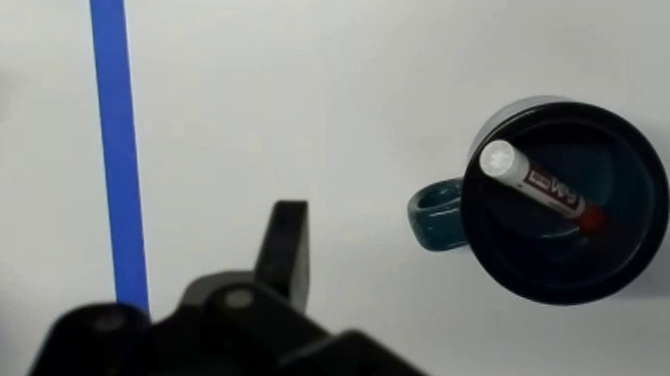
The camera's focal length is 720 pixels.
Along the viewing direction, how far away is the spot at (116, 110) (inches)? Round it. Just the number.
19
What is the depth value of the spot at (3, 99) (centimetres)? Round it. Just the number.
50
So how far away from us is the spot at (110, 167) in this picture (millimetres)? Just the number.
497
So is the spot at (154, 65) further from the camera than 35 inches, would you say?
Nope.
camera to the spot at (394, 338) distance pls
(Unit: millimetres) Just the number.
490
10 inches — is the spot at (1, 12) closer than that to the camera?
Nope.
